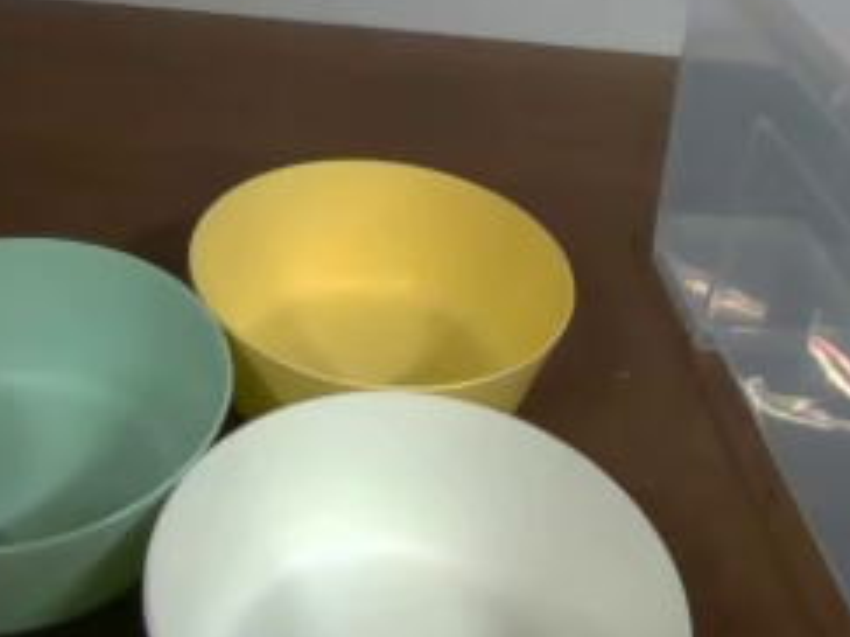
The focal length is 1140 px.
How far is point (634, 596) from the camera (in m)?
0.26
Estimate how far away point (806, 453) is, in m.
0.33
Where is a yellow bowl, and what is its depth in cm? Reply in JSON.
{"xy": [386, 281], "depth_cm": 40.9}
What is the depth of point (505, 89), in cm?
57.3
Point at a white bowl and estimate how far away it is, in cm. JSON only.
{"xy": [425, 614], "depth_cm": 28.8}
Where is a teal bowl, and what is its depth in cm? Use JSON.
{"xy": [12, 365], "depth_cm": 34.8}
